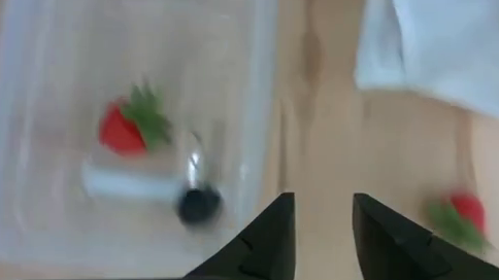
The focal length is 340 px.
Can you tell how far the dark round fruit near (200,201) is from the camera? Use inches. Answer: 7.6
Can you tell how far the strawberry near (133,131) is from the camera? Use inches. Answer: 7.4
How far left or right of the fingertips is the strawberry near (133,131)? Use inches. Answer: 4.1 left
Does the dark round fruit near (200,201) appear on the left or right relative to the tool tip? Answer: left
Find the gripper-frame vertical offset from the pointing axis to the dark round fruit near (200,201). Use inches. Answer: 1.6 down
